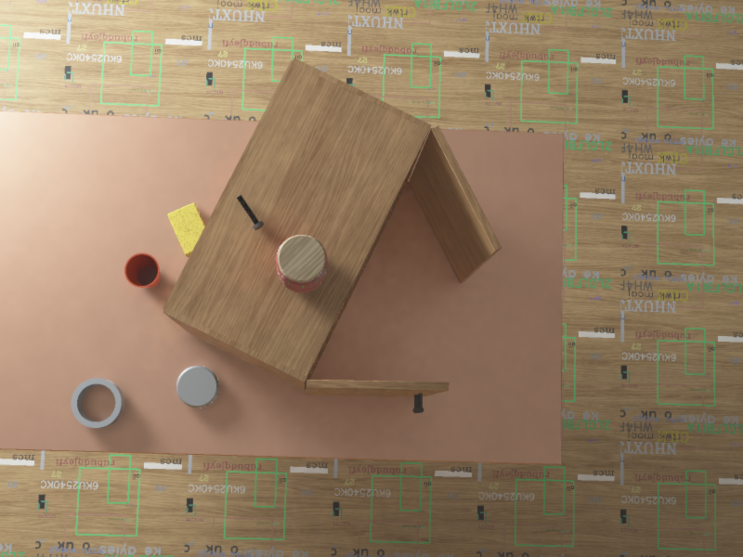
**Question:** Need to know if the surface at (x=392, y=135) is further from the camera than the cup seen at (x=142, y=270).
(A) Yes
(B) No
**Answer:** (B) No

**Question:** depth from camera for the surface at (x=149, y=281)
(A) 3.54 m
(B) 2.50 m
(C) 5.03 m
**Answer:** (B) 2.50 m

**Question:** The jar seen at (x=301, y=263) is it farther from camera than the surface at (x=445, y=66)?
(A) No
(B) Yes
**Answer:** (A) No

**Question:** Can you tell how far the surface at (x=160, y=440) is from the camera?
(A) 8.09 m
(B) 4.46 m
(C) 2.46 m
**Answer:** (C) 2.46 m

